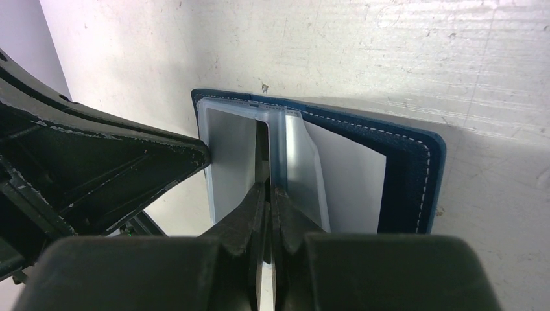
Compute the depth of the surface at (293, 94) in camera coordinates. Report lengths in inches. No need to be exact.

5 in

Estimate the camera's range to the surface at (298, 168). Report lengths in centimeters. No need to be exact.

13 cm

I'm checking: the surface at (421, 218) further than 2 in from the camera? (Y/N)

Y

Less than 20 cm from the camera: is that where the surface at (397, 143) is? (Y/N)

Y

